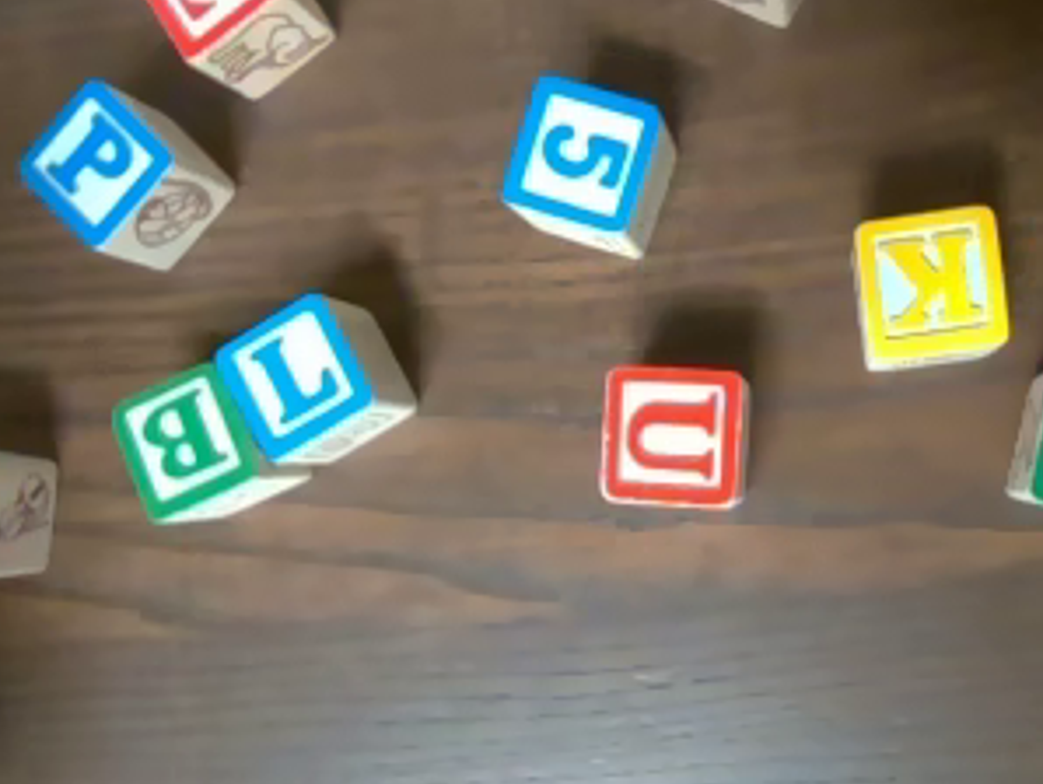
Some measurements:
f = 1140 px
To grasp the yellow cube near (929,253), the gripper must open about 0.031 metres.
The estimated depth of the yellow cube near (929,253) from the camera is 0.244 metres.
